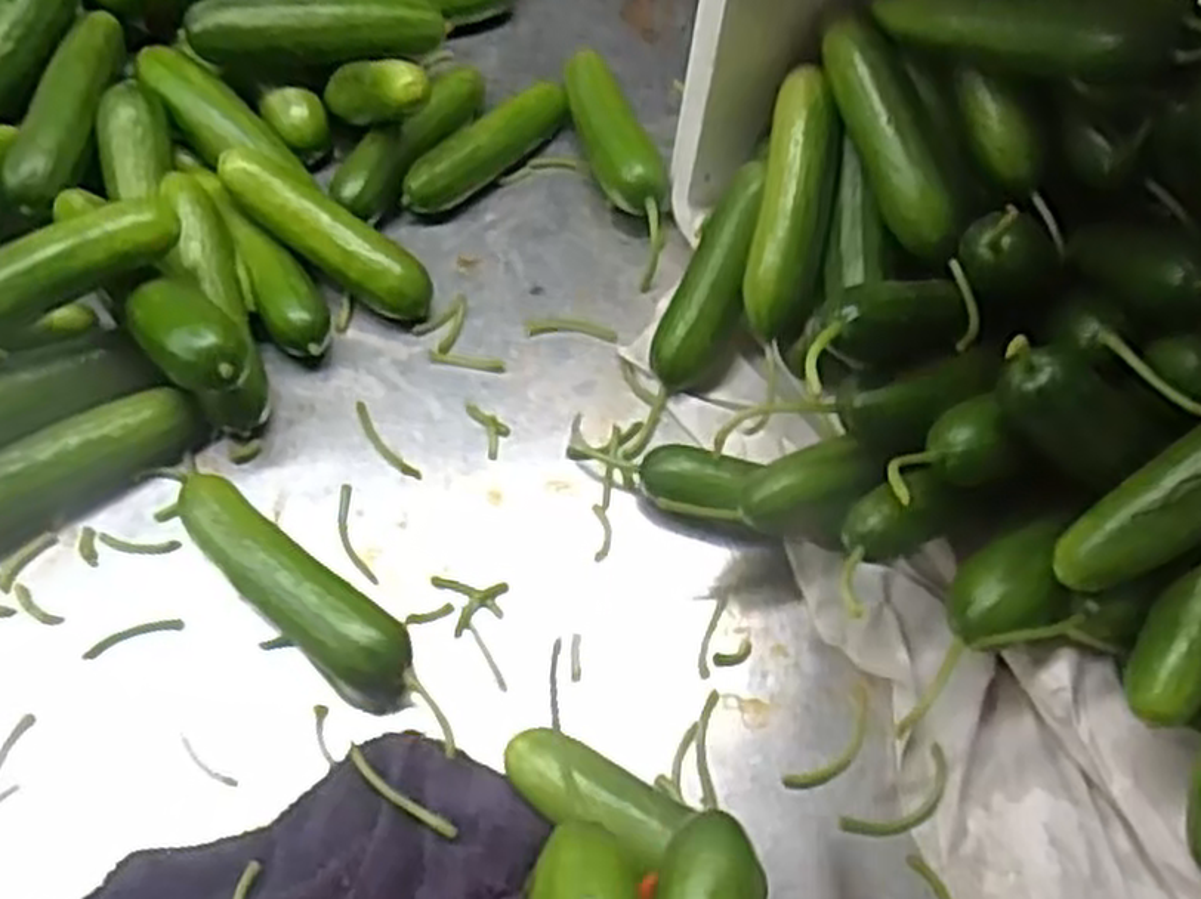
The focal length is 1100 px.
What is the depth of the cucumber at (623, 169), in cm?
59.0
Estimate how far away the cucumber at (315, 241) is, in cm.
53.3
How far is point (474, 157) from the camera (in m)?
0.579
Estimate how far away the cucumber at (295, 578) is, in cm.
46.1
